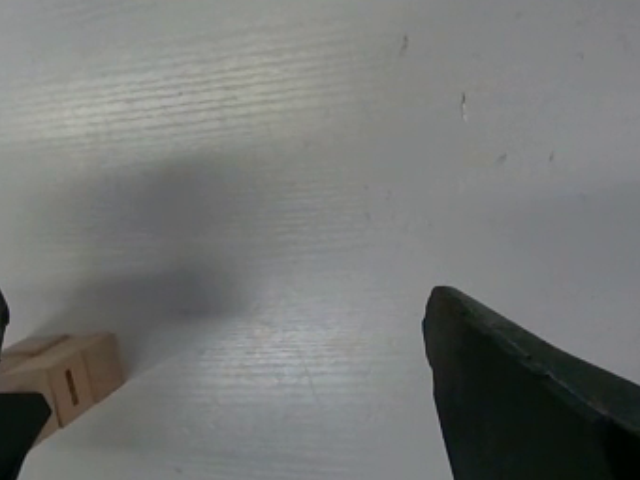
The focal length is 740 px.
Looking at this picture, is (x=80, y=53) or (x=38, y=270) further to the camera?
(x=38, y=270)

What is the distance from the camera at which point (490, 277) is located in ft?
1.117

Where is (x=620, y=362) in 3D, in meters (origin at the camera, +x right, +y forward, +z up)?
(0.127, 0.333, -0.052)

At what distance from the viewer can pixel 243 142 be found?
0.357m

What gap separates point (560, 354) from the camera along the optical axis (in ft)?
0.365

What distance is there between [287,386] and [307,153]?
11.8 centimetres

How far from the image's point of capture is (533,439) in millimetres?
99

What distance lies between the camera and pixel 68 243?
0.391 metres

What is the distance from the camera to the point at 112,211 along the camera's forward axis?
15.02 inches

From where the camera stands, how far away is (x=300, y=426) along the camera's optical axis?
377 mm

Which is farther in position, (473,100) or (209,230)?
(209,230)

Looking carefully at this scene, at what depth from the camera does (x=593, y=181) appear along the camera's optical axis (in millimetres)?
322

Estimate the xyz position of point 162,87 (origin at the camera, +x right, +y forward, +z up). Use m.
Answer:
(-0.079, 0.361, 0.076)

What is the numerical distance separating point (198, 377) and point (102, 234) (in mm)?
91

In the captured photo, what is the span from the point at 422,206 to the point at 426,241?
0.054ft

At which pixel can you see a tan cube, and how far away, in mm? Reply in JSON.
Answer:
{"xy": [57, 373], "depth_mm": 347}

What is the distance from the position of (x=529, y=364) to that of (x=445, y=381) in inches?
1.46

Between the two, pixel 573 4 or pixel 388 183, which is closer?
pixel 573 4
